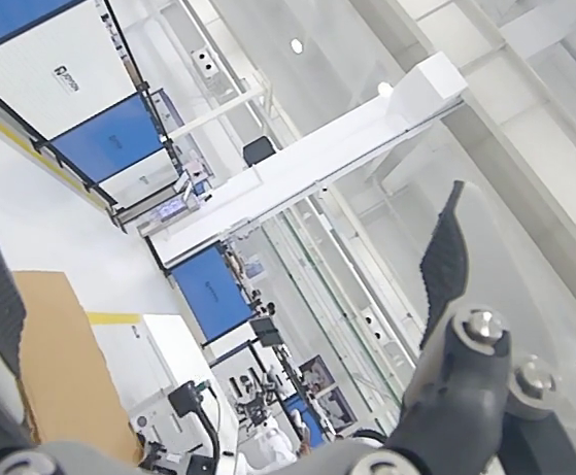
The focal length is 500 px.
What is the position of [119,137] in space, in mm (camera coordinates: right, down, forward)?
(-1689, -995, 4740)

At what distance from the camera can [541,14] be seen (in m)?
7.676

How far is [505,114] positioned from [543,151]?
0.803 m

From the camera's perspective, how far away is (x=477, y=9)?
25.423 ft

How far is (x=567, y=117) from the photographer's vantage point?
809.2 centimetres

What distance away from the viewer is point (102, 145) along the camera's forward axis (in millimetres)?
4716

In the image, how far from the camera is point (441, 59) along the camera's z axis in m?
7.614

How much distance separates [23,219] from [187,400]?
9.394ft

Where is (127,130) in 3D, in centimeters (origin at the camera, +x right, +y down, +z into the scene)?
(-157.6, -105.0, 465.6)

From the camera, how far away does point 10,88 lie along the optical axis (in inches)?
125.79

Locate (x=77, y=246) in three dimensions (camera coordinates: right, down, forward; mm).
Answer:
(-1788, 101, 4076)

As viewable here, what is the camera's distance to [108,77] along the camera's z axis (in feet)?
12.189

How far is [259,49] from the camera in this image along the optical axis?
961.9cm

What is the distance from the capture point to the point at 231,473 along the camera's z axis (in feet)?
2.220
